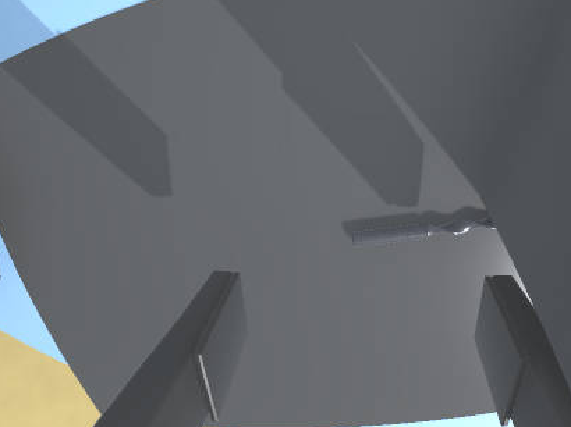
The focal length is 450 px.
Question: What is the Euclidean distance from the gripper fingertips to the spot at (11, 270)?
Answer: Approximately 18.3 cm.

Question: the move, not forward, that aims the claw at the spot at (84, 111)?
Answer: 10.5 cm left; 5.7 cm up.

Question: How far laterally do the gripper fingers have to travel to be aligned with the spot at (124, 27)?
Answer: 8.2 cm left.

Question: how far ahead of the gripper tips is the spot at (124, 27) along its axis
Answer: Approximately 3.3 cm.

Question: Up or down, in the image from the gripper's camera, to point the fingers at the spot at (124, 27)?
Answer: Up.

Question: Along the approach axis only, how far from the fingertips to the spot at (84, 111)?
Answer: Approximately 3.5 cm.

